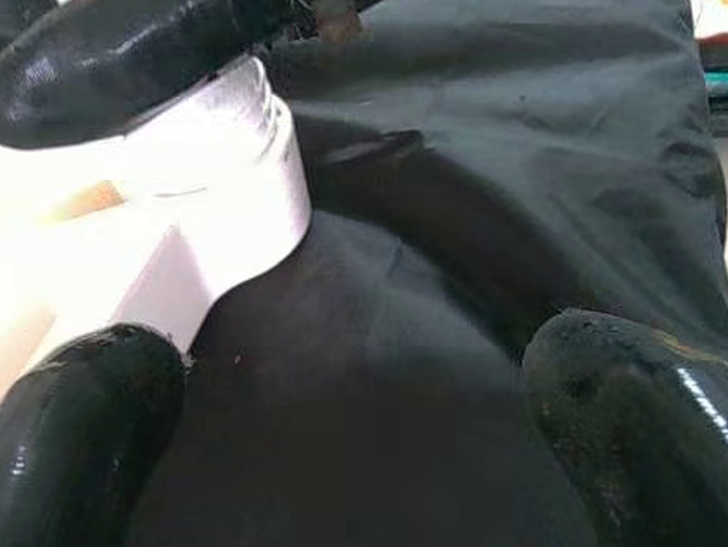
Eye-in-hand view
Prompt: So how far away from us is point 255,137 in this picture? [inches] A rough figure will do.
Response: 8 inches.

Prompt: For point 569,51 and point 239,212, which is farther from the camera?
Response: Point 569,51.

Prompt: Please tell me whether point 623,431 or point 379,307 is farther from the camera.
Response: Point 379,307.

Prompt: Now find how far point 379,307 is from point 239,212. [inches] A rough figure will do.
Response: 2 inches.

